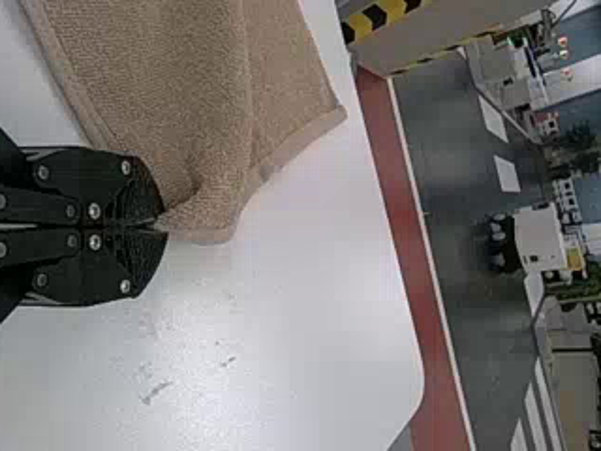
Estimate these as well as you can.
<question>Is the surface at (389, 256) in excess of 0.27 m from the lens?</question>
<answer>Yes</answer>
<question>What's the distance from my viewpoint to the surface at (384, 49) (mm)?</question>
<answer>2415</answer>
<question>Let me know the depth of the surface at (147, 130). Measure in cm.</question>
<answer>22</answer>
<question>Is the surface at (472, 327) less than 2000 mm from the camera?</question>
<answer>No</answer>
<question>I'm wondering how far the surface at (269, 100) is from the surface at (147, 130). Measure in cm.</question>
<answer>12</answer>
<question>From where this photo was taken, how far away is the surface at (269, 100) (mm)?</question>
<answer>320</answer>
